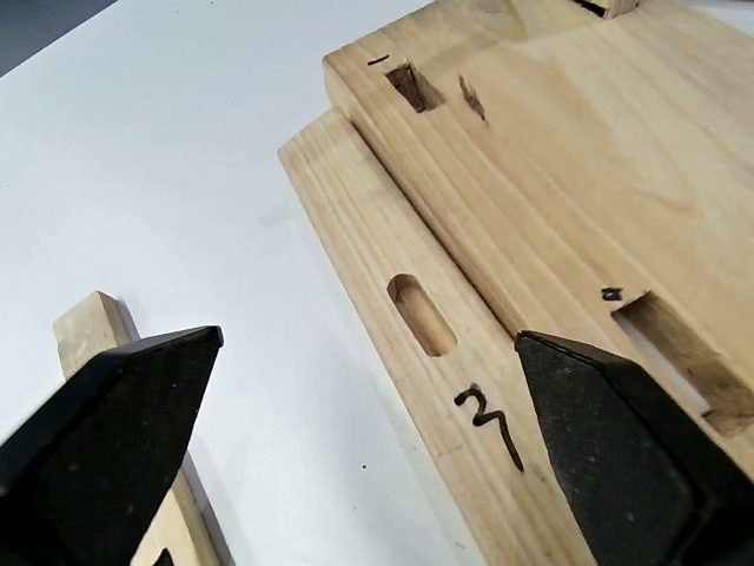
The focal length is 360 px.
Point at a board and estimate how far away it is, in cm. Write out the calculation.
Location: (409, 280)
Opposite edges: (390, 373), (495, 320)
Span in the image = √((495 − 390)² + (373 − 320)²) = 118 px
Actual span ≈ 4.0 cm
Depth = focal length × actual span ÷ span in the image = 360 × 4.0 ÷ 118 = 12.2 cm
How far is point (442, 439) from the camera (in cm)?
10.7
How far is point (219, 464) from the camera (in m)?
0.131
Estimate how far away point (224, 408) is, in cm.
13.9
